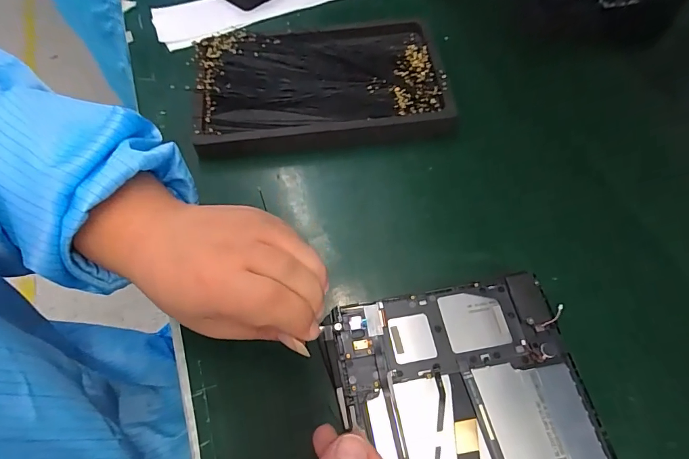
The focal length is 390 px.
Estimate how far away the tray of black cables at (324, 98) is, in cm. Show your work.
Edges: (195, 98), (445, 75)
True span ≈ 25.5 cm
Span in pixels = √((445 - 195)² + (98 - 75)²) = 251 px
Distance = focal length × true span / span in pixels = 390 × 25.5 / 251 = 39.6 cm
